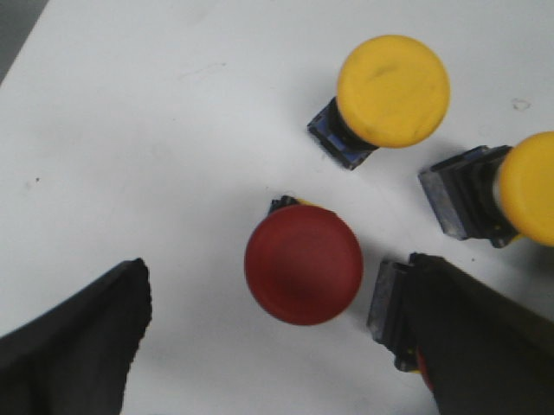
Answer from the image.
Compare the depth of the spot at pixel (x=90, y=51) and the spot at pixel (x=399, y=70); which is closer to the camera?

the spot at pixel (x=399, y=70)

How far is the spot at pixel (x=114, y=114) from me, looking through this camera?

about 8.3 inches

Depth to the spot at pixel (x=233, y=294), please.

about 8.2 inches

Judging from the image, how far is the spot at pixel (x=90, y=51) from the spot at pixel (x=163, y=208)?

about 3.4 inches

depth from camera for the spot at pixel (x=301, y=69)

about 8.5 inches

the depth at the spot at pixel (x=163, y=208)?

about 8.3 inches

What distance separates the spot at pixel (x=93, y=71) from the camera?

about 8.4 inches

